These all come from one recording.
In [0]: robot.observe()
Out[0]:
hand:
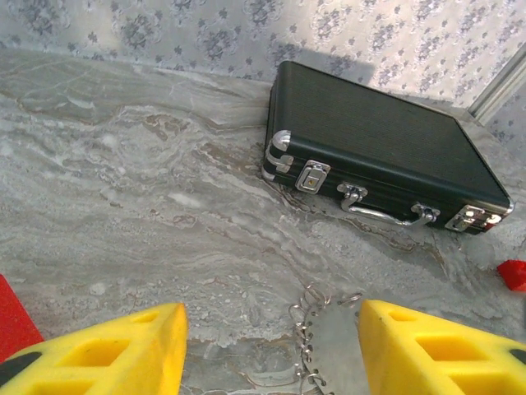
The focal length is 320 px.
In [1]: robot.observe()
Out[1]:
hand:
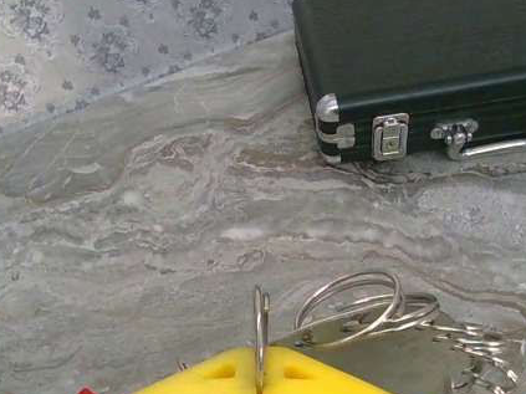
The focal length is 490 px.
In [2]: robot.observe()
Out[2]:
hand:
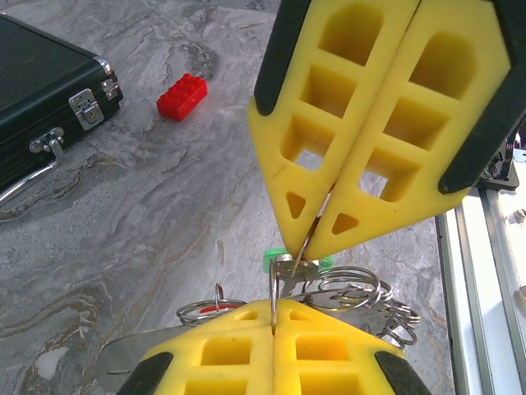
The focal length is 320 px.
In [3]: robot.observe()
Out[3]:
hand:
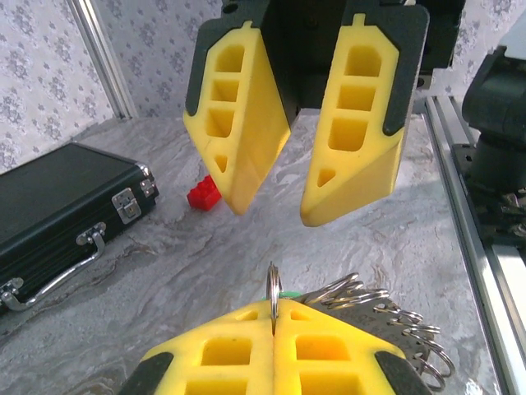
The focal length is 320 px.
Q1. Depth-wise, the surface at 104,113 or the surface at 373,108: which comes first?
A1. The surface at 373,108.

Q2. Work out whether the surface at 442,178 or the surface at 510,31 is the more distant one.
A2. The surface at 442,178 is more distant.

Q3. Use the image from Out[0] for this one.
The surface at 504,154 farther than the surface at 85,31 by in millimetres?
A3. Around 196 millimetres, I think.

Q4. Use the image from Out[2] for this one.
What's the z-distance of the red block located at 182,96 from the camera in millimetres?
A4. It's roughly 385 millimetres from the lens.

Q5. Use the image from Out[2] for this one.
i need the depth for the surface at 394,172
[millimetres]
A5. About 76 millimetres from the camera.

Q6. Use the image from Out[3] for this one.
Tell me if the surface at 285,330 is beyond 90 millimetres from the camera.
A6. No

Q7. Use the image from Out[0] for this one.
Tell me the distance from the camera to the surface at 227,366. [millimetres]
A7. It's about 234 millimetres away.

